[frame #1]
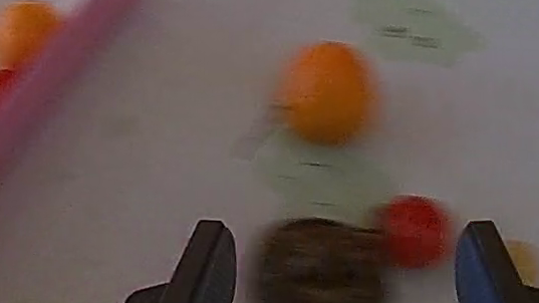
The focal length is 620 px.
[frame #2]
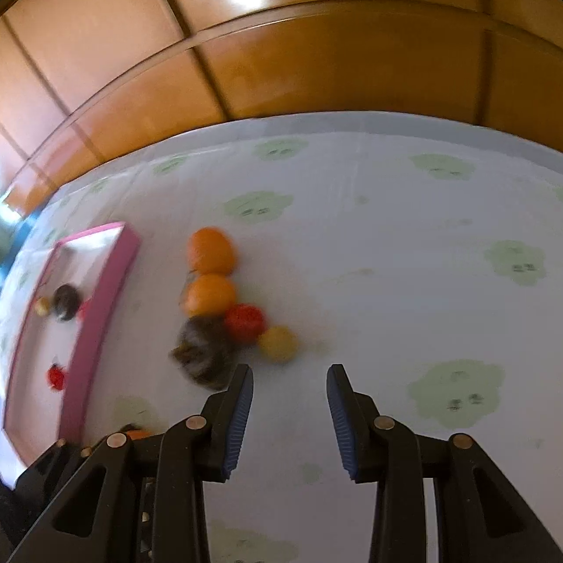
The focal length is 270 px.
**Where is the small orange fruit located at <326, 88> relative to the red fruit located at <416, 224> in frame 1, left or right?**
left

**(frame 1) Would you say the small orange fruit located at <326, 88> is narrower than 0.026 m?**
no

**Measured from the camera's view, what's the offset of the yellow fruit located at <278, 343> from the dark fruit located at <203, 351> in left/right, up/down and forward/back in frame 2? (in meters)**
0.044 m to the right, 0.004 m up, 0.008 m forward

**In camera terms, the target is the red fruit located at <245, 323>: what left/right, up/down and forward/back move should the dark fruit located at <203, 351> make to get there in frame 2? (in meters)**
0.023 m to the right, 0.016 m up, 0.017 m forward

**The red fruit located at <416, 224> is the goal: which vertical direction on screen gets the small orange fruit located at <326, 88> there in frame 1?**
down

